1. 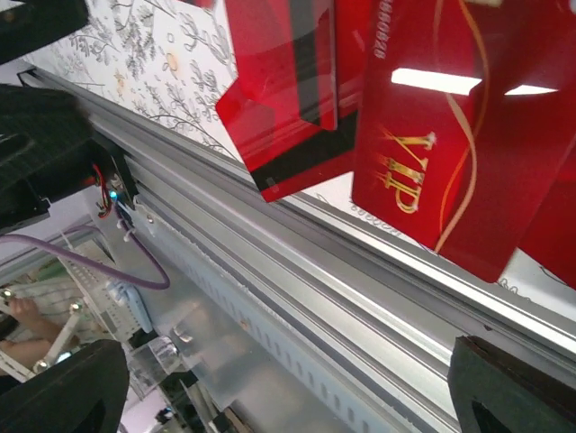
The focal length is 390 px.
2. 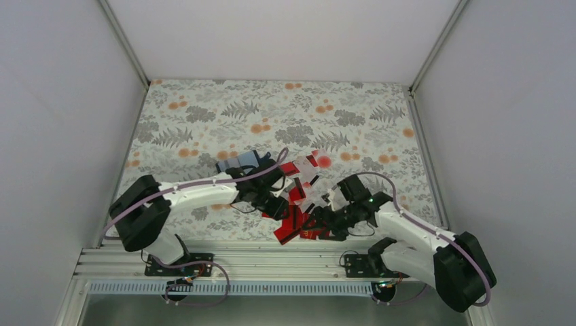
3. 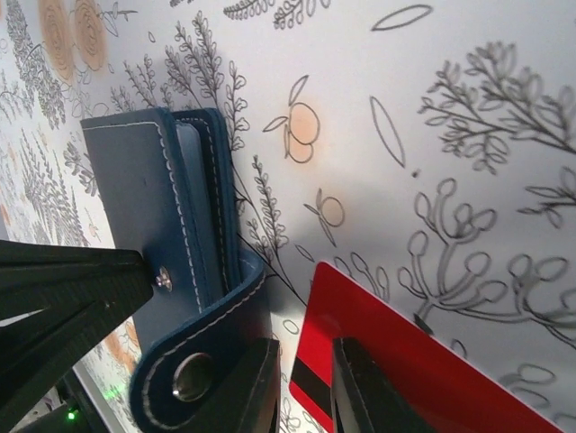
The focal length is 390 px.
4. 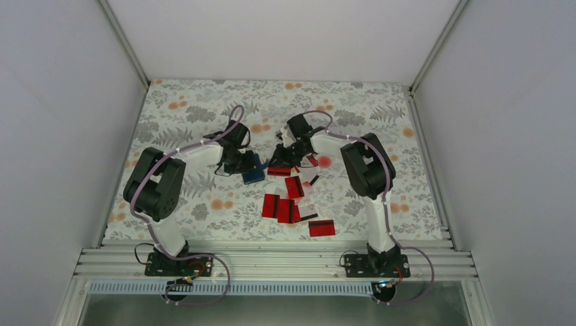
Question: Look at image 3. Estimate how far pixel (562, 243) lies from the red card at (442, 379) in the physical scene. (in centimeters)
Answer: 3.8 centimeters

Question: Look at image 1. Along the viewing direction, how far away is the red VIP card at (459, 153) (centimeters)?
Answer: 9.8 centimeters

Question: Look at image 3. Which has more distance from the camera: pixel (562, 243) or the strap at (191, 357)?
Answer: the strap at (191, 357)

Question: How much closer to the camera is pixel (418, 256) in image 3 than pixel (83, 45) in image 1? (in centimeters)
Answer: 22.2 centimeters

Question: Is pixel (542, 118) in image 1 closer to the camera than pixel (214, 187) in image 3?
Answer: yes

